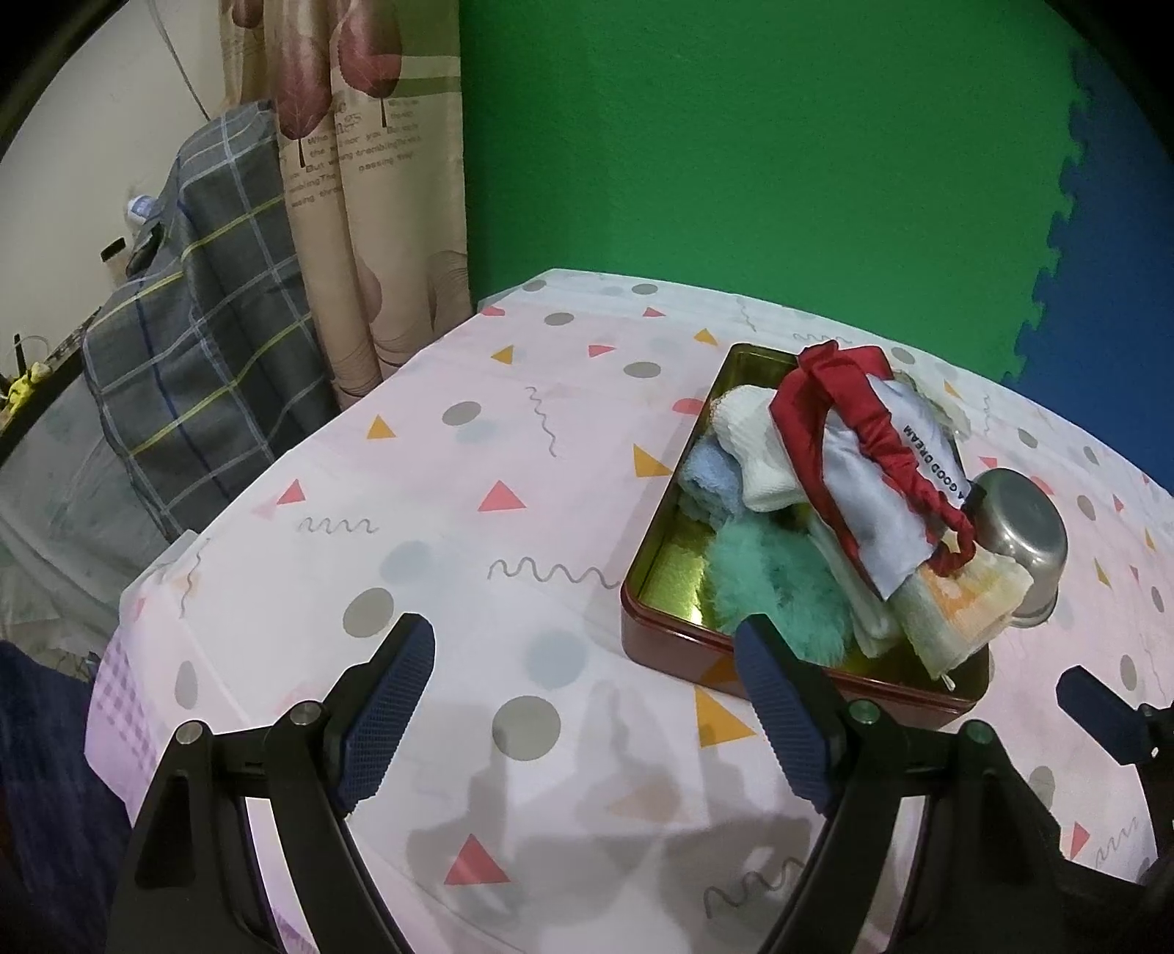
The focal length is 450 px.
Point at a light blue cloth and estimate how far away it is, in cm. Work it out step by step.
Location: (711, 475)
Endpoints: (686, 459), (736, 516)
Apparent size = √((736 − 686)² + (516 − 459)²) = 76 px
Real size ≈ 4.0 cm
Depth = focal length × real size / apparent size = 450 × 4.0 / 76 = 23.7 cm
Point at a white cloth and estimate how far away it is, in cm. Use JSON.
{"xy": [743, 425], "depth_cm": 22.3}
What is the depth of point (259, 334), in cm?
54.3
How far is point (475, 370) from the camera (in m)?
0.391
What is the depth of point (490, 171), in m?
0.521
